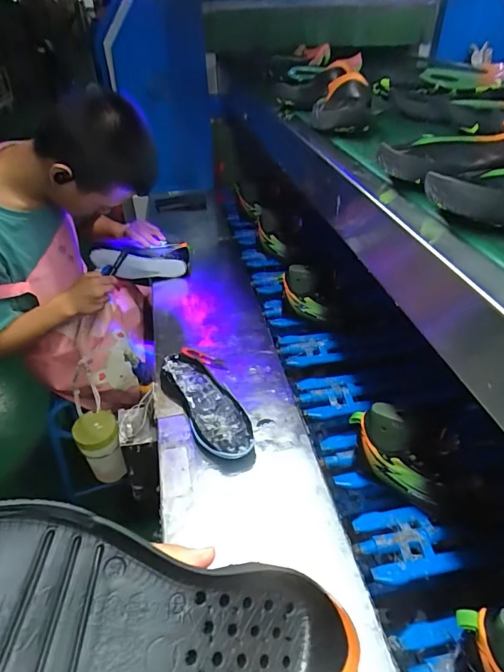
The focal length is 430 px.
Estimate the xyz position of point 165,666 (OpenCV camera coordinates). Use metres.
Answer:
(-0.049, 0.188, 0.242)

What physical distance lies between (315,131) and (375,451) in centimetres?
52.5

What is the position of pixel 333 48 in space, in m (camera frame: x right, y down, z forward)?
(0.271, -0.956, 1.420)

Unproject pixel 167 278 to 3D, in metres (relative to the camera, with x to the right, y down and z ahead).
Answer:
(-0.217, -0.148, 1.099)

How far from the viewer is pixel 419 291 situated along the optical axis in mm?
492

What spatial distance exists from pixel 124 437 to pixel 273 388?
0.281 m

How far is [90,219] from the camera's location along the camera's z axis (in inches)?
47.48

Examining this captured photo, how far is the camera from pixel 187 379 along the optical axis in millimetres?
768

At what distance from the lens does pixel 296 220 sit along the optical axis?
1.147 metres

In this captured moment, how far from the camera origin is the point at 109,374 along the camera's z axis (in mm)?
1034

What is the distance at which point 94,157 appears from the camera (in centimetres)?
93.2

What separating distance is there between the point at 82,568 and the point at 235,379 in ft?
1.879

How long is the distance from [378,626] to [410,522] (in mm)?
171

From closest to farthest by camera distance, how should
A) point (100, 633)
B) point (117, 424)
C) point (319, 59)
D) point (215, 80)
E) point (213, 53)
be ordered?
point (100, 633)
point (117, 424)
point (319, 59)
point (213, 53)
point (215, 80)

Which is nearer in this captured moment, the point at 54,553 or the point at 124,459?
the point at 54,553

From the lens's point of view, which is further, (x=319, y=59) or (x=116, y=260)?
(x=319, y=59)

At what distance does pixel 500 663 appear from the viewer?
16.29 inches

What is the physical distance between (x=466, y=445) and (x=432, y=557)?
0.160m

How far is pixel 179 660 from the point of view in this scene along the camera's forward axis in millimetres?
246

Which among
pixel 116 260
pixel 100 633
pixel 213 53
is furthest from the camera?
pixel 213 53

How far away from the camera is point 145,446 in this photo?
76.9 cm

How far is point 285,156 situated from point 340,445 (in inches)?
21.70

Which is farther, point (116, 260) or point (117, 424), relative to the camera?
point (116, 260)
